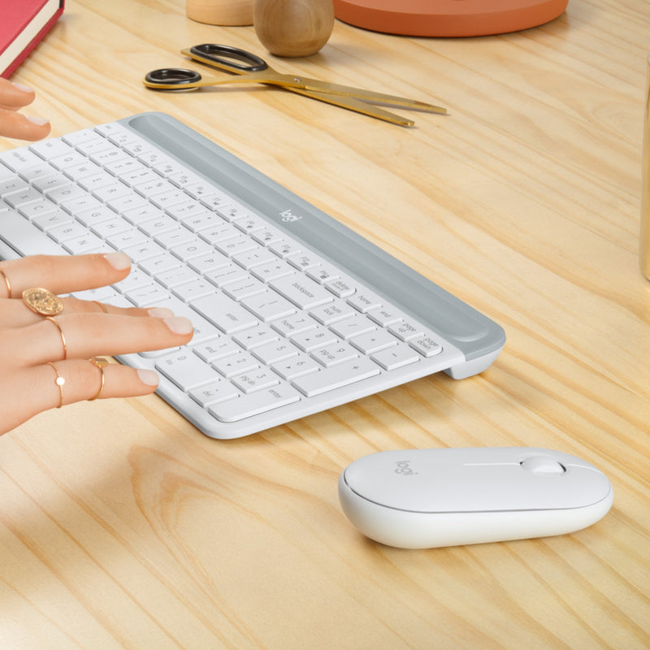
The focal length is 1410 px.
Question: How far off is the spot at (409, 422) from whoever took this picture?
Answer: It's 0.580 metres away.

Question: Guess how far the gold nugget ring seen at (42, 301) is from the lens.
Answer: Estimated at 0.580 metres.

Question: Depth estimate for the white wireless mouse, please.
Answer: That's 0.503 metres.

